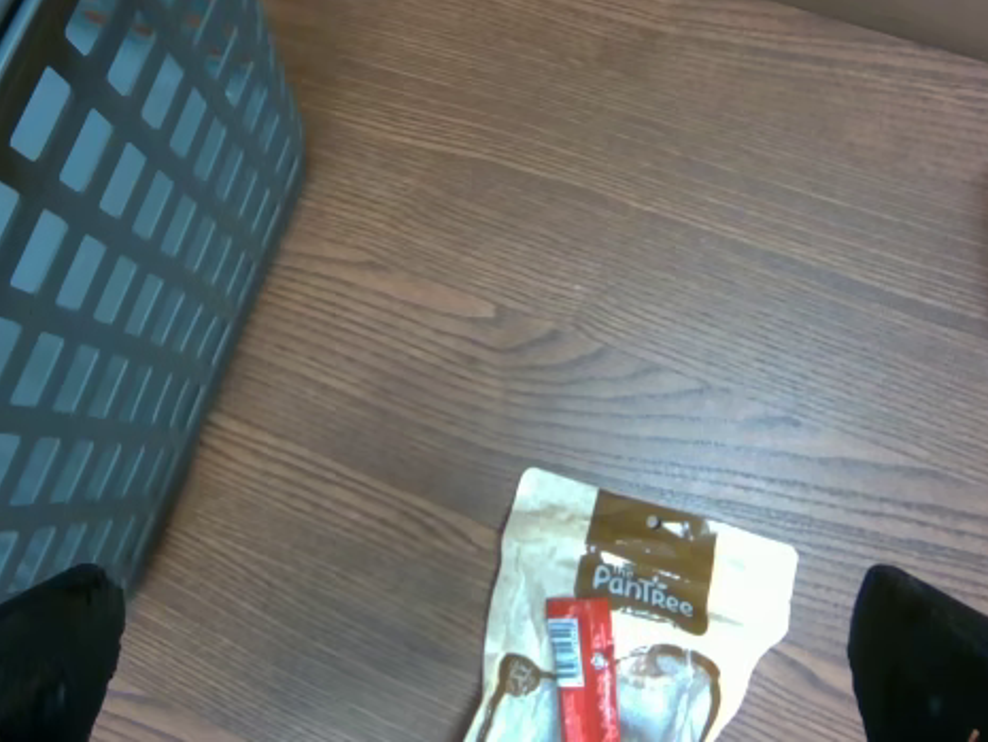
> If the camera wanted to lean toward the grey lattice basket near (69,213), which way would it lean, left or right?
left
> Which way should the camera pan to push the grey lattice basket near (69,213) further from the centre of the view, right or left?
right
